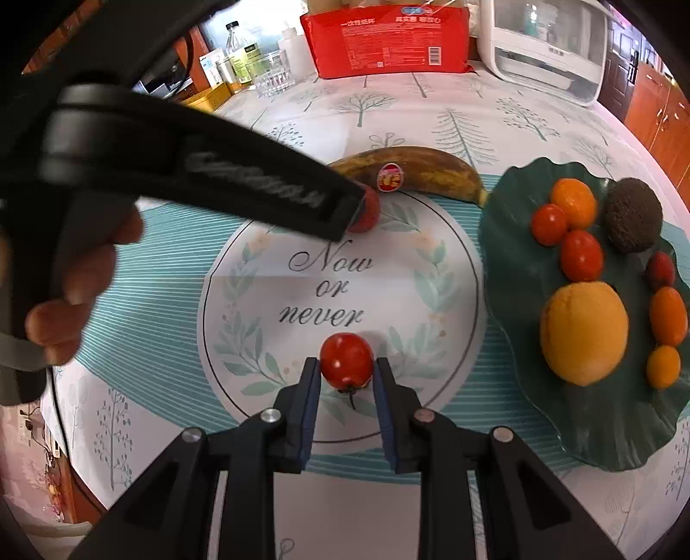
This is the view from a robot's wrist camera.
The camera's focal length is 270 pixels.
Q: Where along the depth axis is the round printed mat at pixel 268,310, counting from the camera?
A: Approximately 6.7 inches
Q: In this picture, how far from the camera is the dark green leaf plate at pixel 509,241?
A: Approximately 5.5 inches
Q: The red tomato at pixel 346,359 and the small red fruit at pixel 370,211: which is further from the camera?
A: The small red fruit
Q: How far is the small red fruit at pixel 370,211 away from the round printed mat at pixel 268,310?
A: Approximately 3.7 inches
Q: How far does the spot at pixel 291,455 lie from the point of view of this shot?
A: Approximately 2.6 inches
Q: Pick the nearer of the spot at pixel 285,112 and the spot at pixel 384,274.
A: The spot at pixel 384,274
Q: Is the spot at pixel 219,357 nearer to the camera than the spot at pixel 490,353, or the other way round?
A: The spot at pixel 490,353
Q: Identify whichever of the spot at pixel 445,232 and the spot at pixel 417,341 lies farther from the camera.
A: The spot at pixel 445,232
